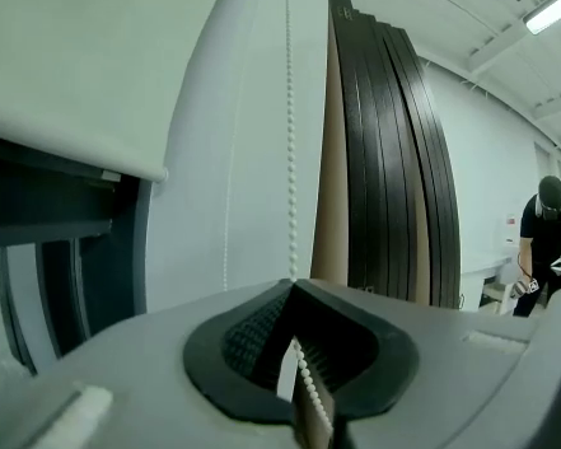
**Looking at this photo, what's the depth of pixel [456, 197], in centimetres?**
Somewhere near 45.5 cm.

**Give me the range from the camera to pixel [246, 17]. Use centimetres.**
It's 23.3 cm away.

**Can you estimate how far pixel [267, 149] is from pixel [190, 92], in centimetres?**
I get 16.1 cm.

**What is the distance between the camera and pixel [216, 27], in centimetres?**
That's 23.2 cm.

